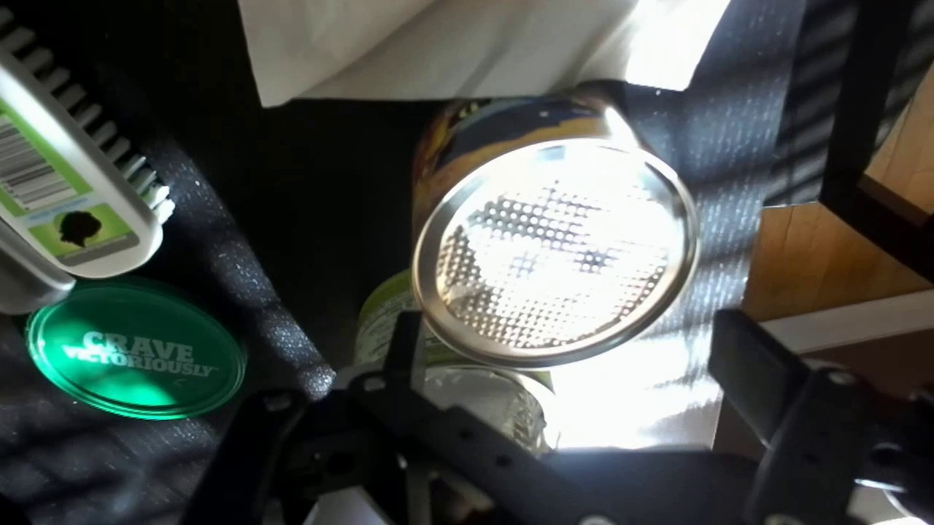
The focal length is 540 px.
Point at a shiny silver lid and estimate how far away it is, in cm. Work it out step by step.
Location: (556, 249)
Opposite edges: (418, 299), (693, 204)
Apparent span = √((693 − 418)² + (299 − 204)²) = 291 px
Actual span ≈ 8.3 cm
Depth = focal length × actual span ÷ apparent span = 540 × 8.3 ÷ 291 = 15.4 cm
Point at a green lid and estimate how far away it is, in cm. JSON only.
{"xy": [131, 348], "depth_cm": 24.0}
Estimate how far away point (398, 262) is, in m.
0.23
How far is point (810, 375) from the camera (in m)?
0.12
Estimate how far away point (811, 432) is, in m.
0.09
